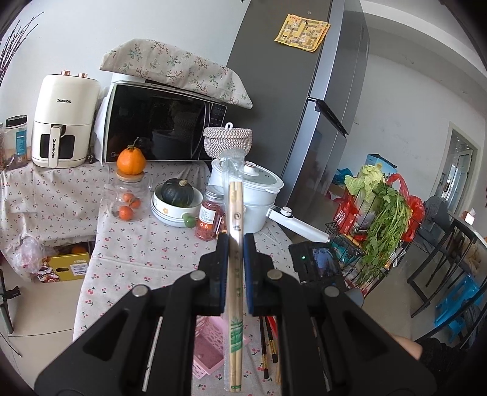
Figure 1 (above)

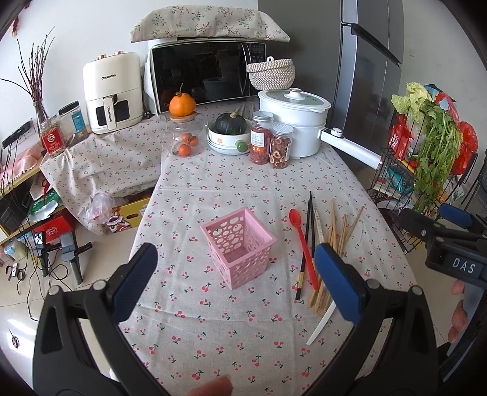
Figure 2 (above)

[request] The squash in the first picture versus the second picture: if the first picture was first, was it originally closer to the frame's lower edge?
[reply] Yes
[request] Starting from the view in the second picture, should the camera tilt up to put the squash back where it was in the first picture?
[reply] Yes
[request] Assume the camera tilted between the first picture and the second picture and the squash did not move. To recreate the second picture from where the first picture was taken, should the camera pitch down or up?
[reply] Down
